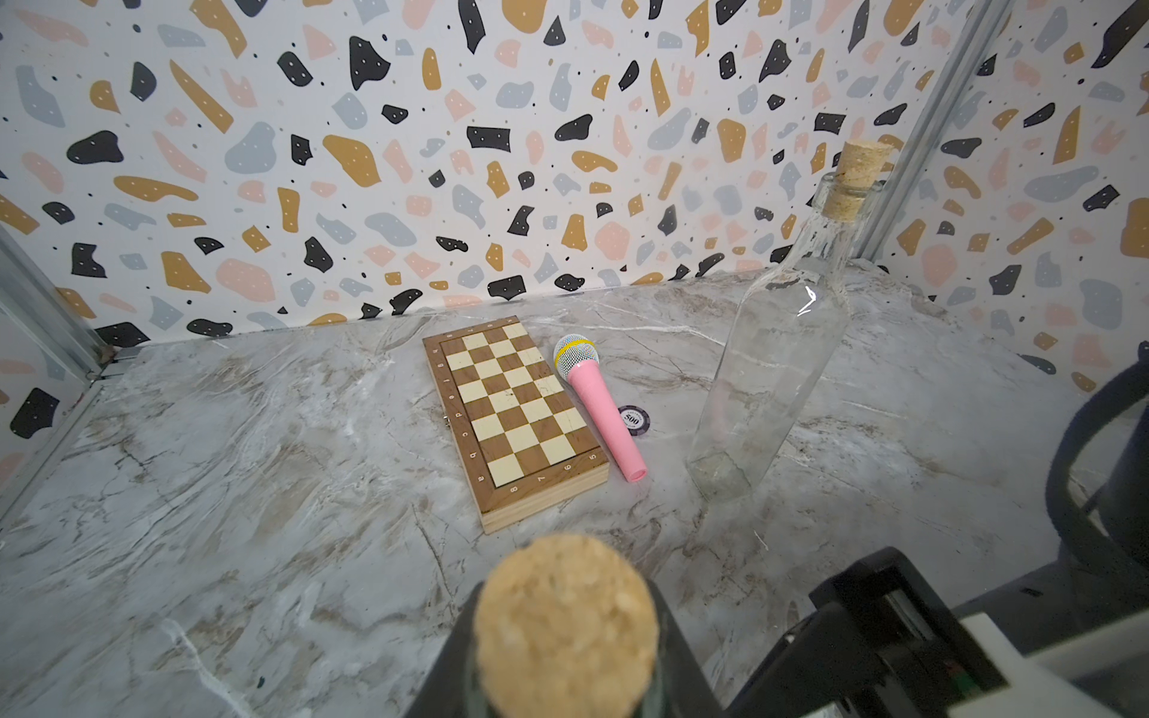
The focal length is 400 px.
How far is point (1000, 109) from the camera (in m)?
0.56
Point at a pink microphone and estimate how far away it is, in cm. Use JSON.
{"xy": [576, 355], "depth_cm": 44.1}
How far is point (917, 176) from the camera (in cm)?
65.9
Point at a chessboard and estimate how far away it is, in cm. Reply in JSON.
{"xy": [532, 455], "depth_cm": 36.5}
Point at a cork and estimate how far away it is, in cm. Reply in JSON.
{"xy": [564, 614], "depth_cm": 7.0}
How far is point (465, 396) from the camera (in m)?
0.41
